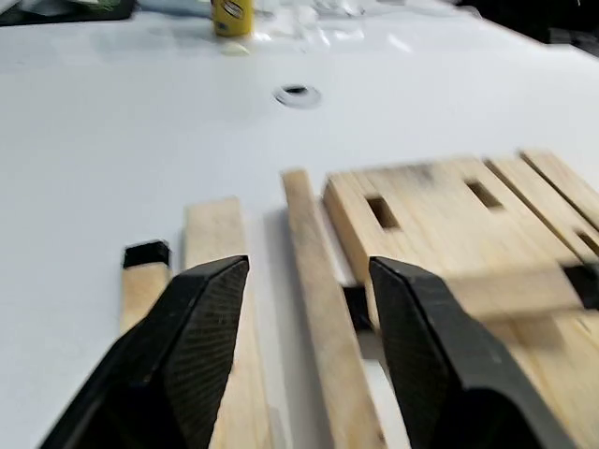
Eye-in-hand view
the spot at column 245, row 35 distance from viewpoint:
49 cm
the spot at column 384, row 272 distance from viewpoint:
8 cm
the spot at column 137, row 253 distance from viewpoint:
18 cm
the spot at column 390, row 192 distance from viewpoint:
22 cm
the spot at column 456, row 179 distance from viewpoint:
23 cm
